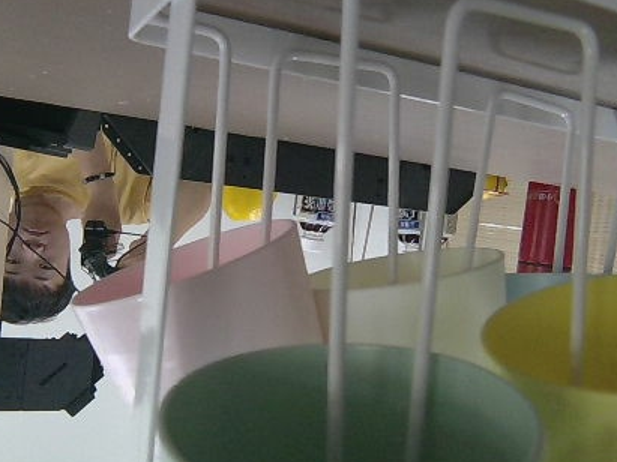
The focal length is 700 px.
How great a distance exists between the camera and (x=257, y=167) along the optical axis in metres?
0.645

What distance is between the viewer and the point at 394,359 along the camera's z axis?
0.537ft

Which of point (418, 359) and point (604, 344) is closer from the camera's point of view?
point (418, 359)

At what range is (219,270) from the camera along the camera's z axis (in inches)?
7.45

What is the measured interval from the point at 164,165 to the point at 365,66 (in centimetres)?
9.0

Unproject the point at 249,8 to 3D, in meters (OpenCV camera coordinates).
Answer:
(-0.019, -0.070, 0.222)

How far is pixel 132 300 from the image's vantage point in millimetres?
184

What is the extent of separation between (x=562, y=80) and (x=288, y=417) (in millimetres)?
178

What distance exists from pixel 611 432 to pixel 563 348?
0.153 feet

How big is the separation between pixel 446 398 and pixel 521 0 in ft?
0.342

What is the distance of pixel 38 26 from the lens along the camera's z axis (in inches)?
10.97

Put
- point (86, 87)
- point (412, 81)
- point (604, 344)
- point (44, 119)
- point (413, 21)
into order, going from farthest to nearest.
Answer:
1. point (44, 119)
2. point (86, 87)
3. point (412, 81)
4. point (413, 21)
5. point (604, 344)

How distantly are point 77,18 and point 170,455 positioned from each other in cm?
19.4

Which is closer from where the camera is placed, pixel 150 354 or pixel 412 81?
pixel 150 354

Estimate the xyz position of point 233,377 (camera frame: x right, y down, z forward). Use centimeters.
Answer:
(-1.7, 3.3, 15.6)

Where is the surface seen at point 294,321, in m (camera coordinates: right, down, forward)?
(-0.004, 0.027, 0.203)

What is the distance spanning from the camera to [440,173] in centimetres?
15.3

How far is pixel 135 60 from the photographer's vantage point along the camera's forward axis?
32.8 centimetres

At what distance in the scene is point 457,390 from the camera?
0.154 m

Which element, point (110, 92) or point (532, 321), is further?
point (110, 92)

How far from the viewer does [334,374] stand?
0.148 meters

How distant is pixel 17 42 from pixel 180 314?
0.199m

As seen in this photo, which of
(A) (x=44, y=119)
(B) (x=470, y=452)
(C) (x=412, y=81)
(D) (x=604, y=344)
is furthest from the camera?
(A) (x=44, y=119)
